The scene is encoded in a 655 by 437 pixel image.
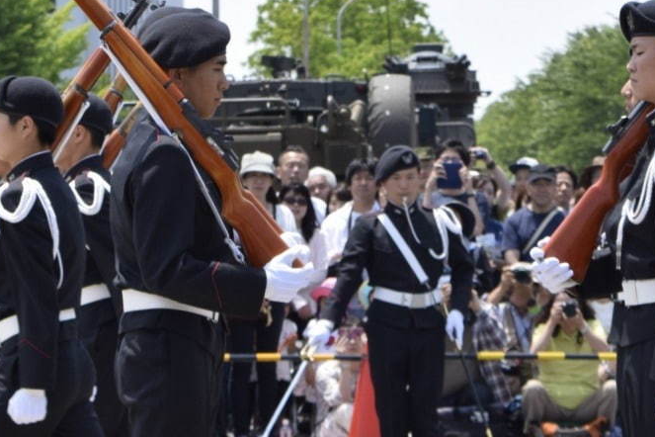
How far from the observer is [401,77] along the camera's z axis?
26466 millimetres

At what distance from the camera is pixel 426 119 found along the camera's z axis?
91.4 feet

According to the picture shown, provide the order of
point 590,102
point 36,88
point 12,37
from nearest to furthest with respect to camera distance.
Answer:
point 36,88 < point 12,37 < point 590,102

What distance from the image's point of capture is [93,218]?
399 inches

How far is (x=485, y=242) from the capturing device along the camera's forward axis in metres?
20.7

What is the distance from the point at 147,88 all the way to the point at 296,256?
2.42 feet

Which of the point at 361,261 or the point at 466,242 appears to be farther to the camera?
the point at 466,242

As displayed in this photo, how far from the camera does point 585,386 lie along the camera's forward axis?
1572 cm

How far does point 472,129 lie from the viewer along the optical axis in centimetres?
3369

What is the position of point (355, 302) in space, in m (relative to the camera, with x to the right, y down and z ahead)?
(0.21, 0.63, 17.48)

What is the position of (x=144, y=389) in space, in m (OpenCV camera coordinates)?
(-0.57, 0.53, 7.27)

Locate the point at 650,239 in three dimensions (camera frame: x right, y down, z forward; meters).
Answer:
(1.00, 0.07, 7.19)

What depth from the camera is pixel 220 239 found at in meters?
7.48

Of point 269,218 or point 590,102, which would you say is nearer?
point 269,218

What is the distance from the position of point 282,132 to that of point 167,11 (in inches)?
618

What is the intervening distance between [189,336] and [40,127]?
4.95 feet

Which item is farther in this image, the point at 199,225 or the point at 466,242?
the point at 466,242

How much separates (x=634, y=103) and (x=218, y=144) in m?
1.42

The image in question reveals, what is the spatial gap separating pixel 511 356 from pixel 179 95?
27.1ft

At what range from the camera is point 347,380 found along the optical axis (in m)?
16.2

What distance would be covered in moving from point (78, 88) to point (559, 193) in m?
11.5

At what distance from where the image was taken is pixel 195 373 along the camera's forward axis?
7333 mm

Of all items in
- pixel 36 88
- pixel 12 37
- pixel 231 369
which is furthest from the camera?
pixel 12 37
